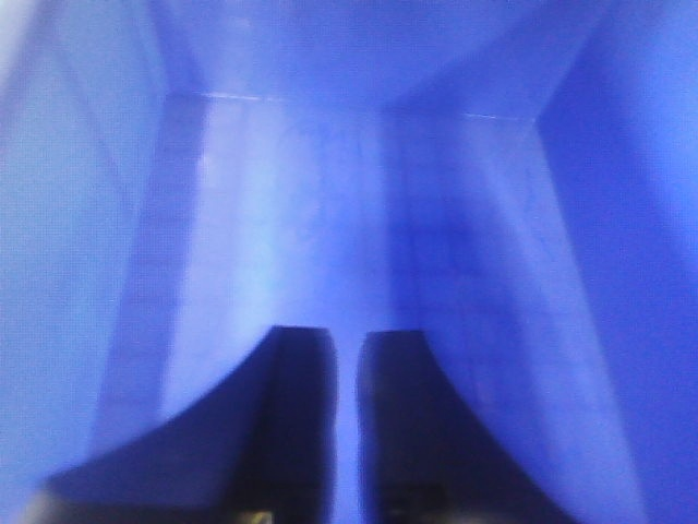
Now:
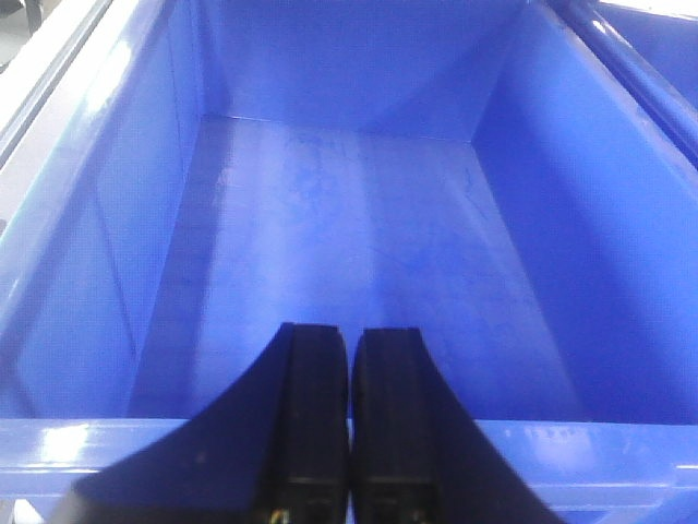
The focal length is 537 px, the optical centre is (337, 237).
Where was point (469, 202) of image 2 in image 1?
[529, 227]
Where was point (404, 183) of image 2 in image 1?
[440, 199]
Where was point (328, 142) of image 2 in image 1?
[339, 132]
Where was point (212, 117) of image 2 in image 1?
[180, 99]
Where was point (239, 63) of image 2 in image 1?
[208, 31]
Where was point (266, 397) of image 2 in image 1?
on the gripper
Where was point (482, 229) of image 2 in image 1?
[546, 275]
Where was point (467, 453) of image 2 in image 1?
on the gripper
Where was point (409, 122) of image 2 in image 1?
[451, 98]
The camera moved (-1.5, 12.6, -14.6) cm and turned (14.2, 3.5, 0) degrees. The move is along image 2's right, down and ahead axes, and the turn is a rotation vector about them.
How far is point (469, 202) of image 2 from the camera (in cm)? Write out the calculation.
Same point in image 1: (529, 227)
Lens distortion: small
Without the rotation = (529, 227) rotated by (-14.2, -3.5, 0) degrees = (497, 361)
Parallax in y = 361 - 202 = 159 px
Pixels from centre = 361 - 237 = 124 px
Depth = (focal length * move down - pixels from centre * move ahead) / parallax = (537 * 12.6 - 124 * (-14.6)) / 159 = (6766.2 - (-1810.4)) / 159 = 8576.6 / 159 = 53.9 cm
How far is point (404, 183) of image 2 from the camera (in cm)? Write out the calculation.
Same point in image 1: (440, 199)
Lens distortion: small
Without the rotation = (440, 199) rotated by (-14.2, -3.5, 0) degrees = (407, 333)
Parallax in y = 333 - 183 = 150 px
Pixels from centre = 333 - 237 = 96 px
Depth = (focal length * move down - pixels from centre * move ahead) / parallax = (537 * 12.6 - 96 * (-14.6)) / 150 = (6766.2 - (-1401.6)) / 150 = 8167.8 / 150 = 54.5 cm
